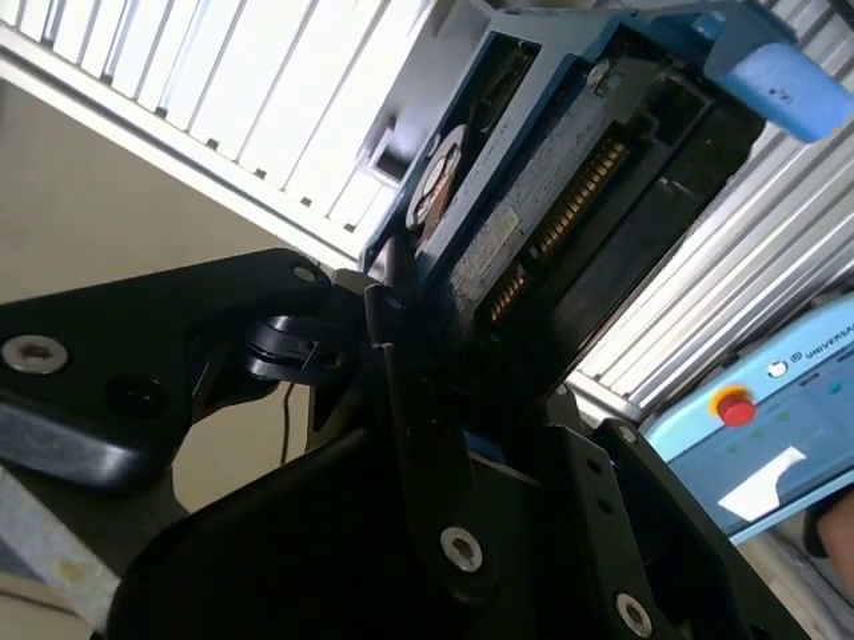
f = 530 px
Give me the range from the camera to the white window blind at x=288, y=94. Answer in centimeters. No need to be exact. 38cm
